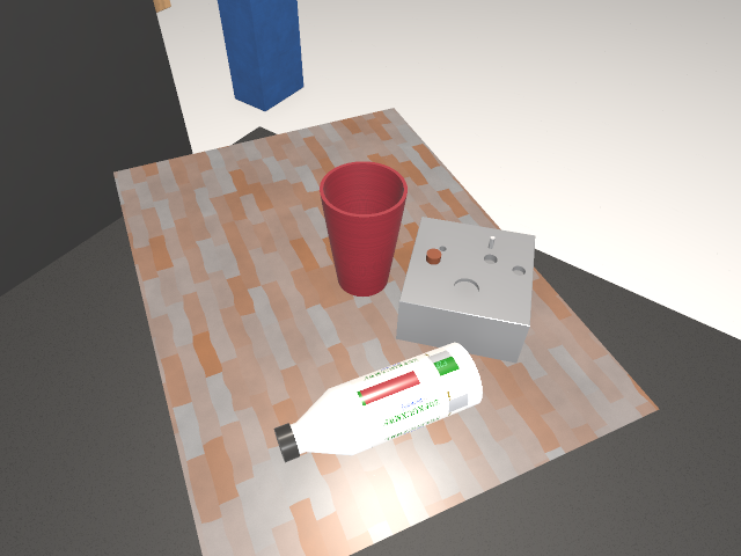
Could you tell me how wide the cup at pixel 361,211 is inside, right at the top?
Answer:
3.1 inches
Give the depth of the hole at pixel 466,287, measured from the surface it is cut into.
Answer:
0.2 inches
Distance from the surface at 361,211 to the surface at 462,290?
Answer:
5.7 inches
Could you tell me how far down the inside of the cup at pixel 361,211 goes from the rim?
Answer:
4.9 inches
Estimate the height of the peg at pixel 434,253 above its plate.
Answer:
0.3 inches
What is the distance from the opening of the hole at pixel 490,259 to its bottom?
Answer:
0.3 inches
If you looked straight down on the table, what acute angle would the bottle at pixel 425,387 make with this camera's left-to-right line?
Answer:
24°
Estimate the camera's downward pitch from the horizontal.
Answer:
48°
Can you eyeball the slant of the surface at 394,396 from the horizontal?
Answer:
21°
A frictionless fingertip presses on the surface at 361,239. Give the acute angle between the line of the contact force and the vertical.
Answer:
84°
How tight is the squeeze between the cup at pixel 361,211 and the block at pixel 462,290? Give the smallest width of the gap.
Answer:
0.7 inches
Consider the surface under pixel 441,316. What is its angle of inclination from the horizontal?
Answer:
90°
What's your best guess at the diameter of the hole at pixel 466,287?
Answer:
1.0 inches
